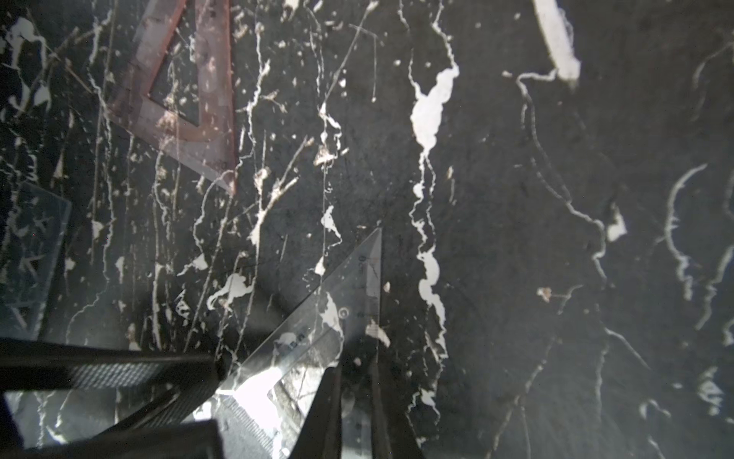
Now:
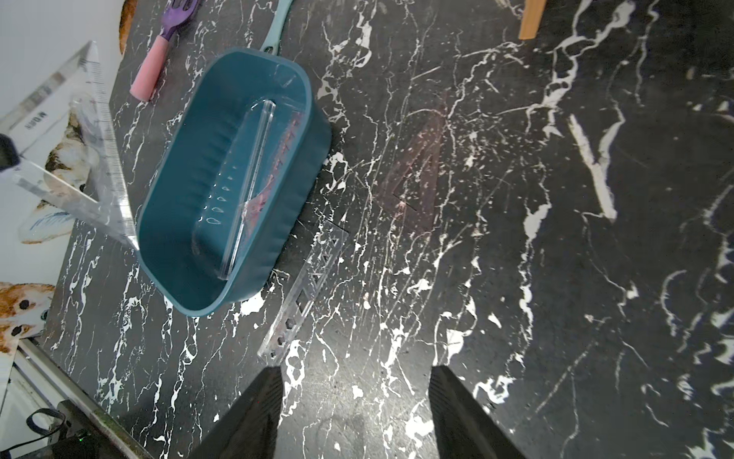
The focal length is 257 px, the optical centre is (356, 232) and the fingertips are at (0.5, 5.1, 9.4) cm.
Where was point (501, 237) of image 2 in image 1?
[371, 156]
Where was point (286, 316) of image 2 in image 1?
out of view
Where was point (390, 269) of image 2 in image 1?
[168, 266]
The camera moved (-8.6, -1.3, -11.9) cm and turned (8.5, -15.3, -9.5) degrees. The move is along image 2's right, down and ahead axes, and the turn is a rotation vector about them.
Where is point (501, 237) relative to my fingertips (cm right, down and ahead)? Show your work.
Match in image 1: (371, 156)
Lens distortion: small
Without the rotation = (371, 156) rotated by (-8.5, 15.3, 9.5) degrees = (451, 202)
Disparity in x = 451 - 501 = -50 px
Pixels from centre = 451 - 356 = 95 px
Depth = (focal length * move right - pixels from centre * move ahead) / disparity = (257 * (-8.6) - 95 * (-11.9)) / (-50) = (-2210.2 - (-1130.5)) / (-50) = -1079.7 / (-50) = 21.6 cm
Right of the camera = (x - centre x) * depth / focal length = (501 - 356) * 21.6 / 257 = 12.2 cm
Down from the camera = (y - centre y) * depth / focal length = (237 - 232) * 21.6 / 257 = 0.4 cm
Offset = (right, down, depth) - fingertips = (12.2, 0.4, 21.6) - (0.5, 5.1, 9.4) = (11.7, -4.7, 12.2) cm
Would closing now pinch that exact spot? no
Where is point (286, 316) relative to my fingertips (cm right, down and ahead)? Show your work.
Match in image 1: out of view, so can't triangulate
Depth by eye ~ 28.1 cm
Right of the camera ~ -7.6 cm
Down from the camera ~ 8.5 cm
Offset = (right, down, depth) - fingertips = (-7.6, 8.5, 28.1) - (0.5, 5.1, 9.4) = (-8.1, 3.4, 18.7) cm
Would closing now pinch that exact spot? no
